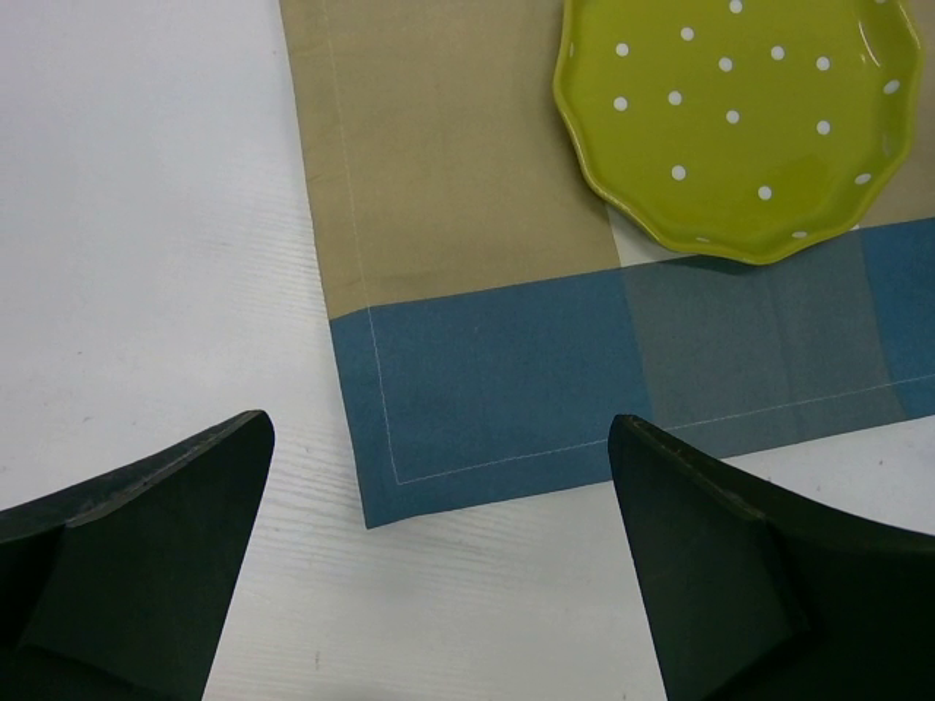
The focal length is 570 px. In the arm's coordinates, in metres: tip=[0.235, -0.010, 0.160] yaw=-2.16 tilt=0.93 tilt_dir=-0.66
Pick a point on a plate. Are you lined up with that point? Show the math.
Plate: at (741, 124)
Going straight down, the gripper lands at: (424, 404)
Gap right in the picture ≈ 0.167 m
Gap up in the picture ≈ 0.150 m
Picture right, in the arm's axes = (cos(yaw), sin(yaw)) = (cos(-2.16), sin(-2.16)) = (-0.556, -0.831)
Picture up, in the arm's axes = (-sin(yaw), cos(yaw)) = (0.831, -0.556)
Move = gap right × picture right + gap up × picture up = 0.167 × (-0.556, -0.831) + 0.150 × (0.831, -0.556) = (0.032, -0.222) m
Goal = tip + move = (0.235, -0.010) + (0.032, -0.222) = (0.267, -0.232) m
Length of the move = √(0.032² + (-0.222)²) = 0.224 m
Lined up (within 0.02 m)? 0.224 ≥ 0.02, so no
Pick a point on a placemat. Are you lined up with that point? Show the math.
Placemat: at (504, 313)
Going straight down, the gripper lands at: (424, 404)
Gap right in the picture ≈ 0.041 m
Gap up in the picture ≈ 0.048 m
Picture right, in the arm's axes = (cos(yaw), sin(yaw)) = (cos(-2.16), sin(-2.16)) = (-0.556, -0.831)
Picture up, in the arm's axes = (-sin(yaw), cos(yaw)) = (0.831, -0.556)
Move = gap right × picture right + gap up × picture up = 0.041 × (-0.556, -0.831) + 0.048 × (0.831, -0.556) = (0.017, -0.061) m
Goal = tip + move = (0.235, -0.010) + (0.017, -0.061) = (0.252, -0.071) m
Length of the move = √(0.017² + (-0.061)²) = 0.063 m
Lined up (within 0.02 m)? 0.063 ≥ 0.02, so no
